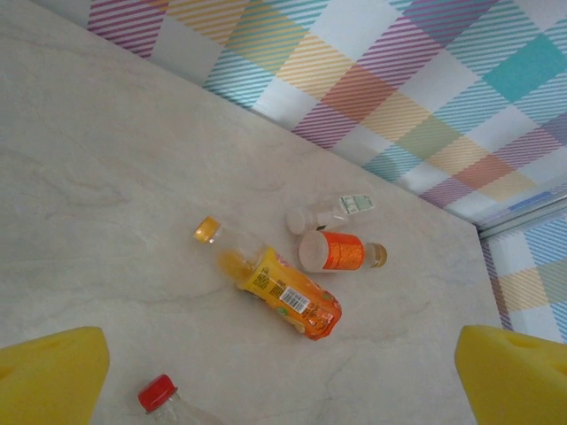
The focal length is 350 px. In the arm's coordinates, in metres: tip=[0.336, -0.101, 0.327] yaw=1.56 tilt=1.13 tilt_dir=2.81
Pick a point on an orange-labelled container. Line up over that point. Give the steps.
Orange-labelled container: pixel (337, 251)
Where the gripper would land: (89, 409)
Offset right in the image ≈ 0.247 m
Offset up in the image ≈ 0.193 m
Image right, in the arm's axes = (cos(yaw), sin(yaw)) = (cos(1.56), sin(1.56)) = (0.011, 1.000)
Image up, in the arm's axes = (-sin(yaw), cos(yaw)) = (-1.000, 0.011)
Move = offset right × image right + offset up × image up = 0.247 × (0.011, 1.000) + 0.193 × (-1.000, 0.011) = (-0.190, 0.249) m
Target = tip + move = (0.336, -0.101) + (-0.190, 0.249) = (0.146, 0.148) m
Distance to move = √((-0.190)² + 0.249²) = 0.313 m
Lined up before moving (within 0.02 m)? 0.313 ≥ 0.02, so no
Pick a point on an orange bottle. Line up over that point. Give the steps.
Orange bottle: pixel (285, 297)
Where the gripper would land: (89, 409)
Offset right in the image ≈ 0.172 m
Offset up in the image ≈ 0.118 m
Image right, in the arm's axes = (cos(yaw), sin(yaw)) = (cos(1.56), sin(1.56)) = (0.011, 1.000)
Image up, in the arm's axes = (-sin(yaw), cos(yaw)) = (-1.000, 0.011)
Move = offset right × image right + offset up × image up = 0.172 × (0.011, 1.000) + 0.118 × (-1.000, 0.011) = (-0.116, 0.173) m
Target = tip + move = (0.336, -0.101) + (-0.116, 0.173) = (0.220, 0.072) m
Distance to move = √((-0.116)² + 0.173²) = 0.208 m
Lined up before moving (within 0.02 m)? 0.208 ≥ 0.02, so no
